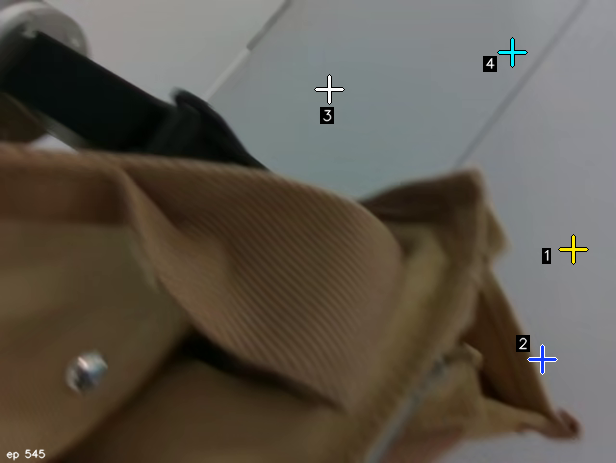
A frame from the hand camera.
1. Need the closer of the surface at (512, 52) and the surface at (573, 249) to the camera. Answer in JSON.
{"answer": "surface at (573, 249)"}
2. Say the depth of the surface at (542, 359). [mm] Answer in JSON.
{"answer_mm": 532}
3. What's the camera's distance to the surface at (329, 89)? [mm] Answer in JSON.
{"answer_mm": 754}
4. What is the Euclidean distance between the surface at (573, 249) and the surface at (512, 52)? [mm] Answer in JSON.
{"answer_mm": 249}
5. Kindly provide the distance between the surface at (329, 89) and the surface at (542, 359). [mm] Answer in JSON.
{"answer_mm": 417}
